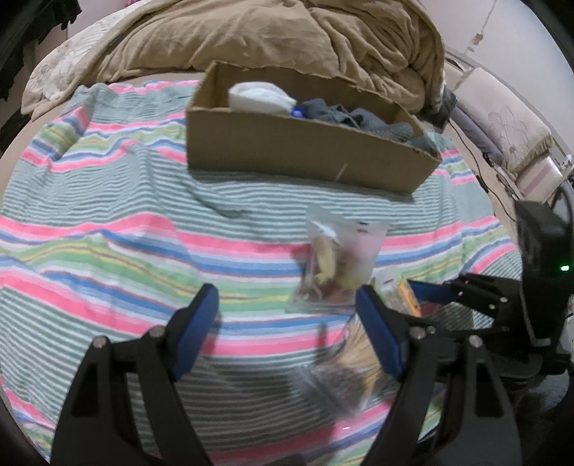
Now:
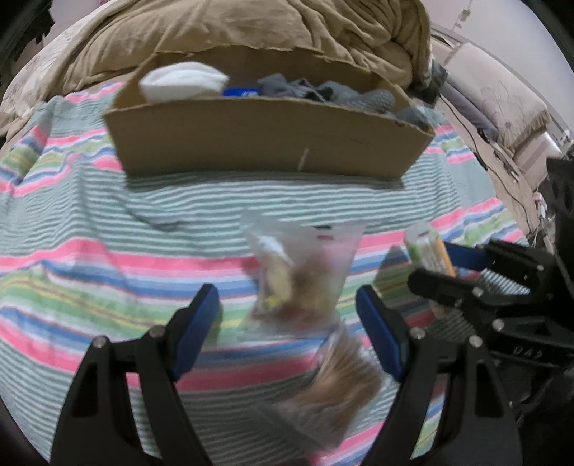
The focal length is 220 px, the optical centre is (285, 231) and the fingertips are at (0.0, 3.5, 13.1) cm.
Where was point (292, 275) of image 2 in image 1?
[336, 258]
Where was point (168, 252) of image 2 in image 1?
[230, 235]
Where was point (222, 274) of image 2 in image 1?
[275, 257]
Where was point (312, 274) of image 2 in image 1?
[350, 260]
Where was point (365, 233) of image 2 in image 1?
[383, 235]
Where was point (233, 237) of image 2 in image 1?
[287, 227]
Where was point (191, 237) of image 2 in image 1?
[252, 224]
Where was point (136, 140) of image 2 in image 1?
[209, 138]
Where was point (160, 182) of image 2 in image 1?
[222, 177]
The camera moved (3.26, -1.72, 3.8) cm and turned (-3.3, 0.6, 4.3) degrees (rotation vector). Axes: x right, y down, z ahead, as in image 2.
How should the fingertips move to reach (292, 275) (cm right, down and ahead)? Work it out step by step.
In image 1: (336, 258)
Lens distortion: small
Without the rotation = (336, 258) rotated by (3.3, -0.6, -4.3) degrees = (335, 241)
Shift in x = 335 - 292 = 43 px
Pixels from centre = 335 - 285 = 50 px
Depth = (focal length * move right - pixels from centre * move ahead) / shift = (220 * 3.26 - 50 * 3.8) / 43 = (717.2 - 190) / 43 = 527.2 / 43 = 12.3 cm
Right of the camera = (x - centre x) * depth / focal length = (292 - 285) * 12.3 / 220 = 0.4 cm
Down from the camera = (y - centre y) * depth / focal length = (275 - 231) * 12.3 / 220 = 2.5 cm
From the fingertips = (right, down, depth) - fingertips = (0.4, 2.5, 12.3) - (0.0, 3.5, 13.1) = (0.4, -1.0, -0.8) cm
Between the fingers? maybe
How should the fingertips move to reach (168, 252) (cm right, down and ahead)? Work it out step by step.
In image 1: (230, 235)
Lens distortion: too large to triangulate
Depth by eye: about 13.0 cm
Right of the camera: about -7.7 cm
Down from the camera: about 1.4 cm
From the fingertips = (right, down, depth) - fingertips = (-7.7, 1.4, 13.0) - (0.0, 3.5, 13.1) = (-7.7, -2.1, -0.1) cm
Between the fingers? no
